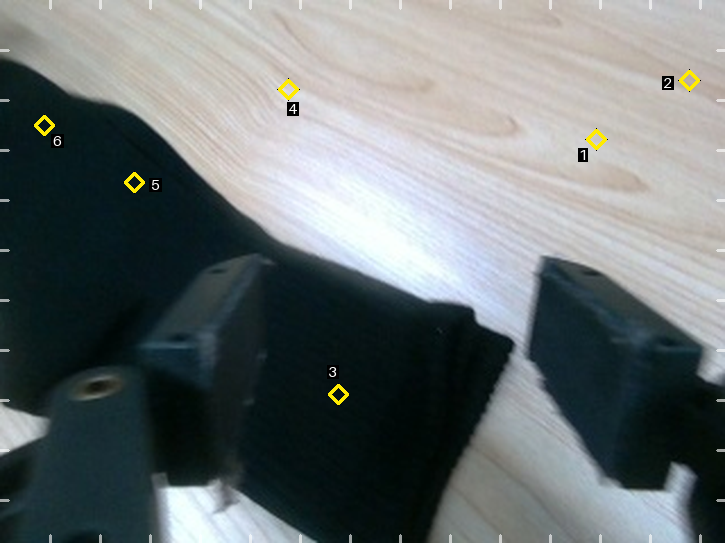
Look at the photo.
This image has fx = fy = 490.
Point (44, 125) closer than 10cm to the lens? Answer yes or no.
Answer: No.
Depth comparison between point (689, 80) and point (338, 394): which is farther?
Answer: point (689, 80)
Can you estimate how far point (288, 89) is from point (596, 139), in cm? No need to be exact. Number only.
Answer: 13
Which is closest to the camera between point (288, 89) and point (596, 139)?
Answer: point (596, 139)
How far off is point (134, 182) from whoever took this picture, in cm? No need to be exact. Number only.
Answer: 20
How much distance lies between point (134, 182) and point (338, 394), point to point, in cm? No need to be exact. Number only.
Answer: 12
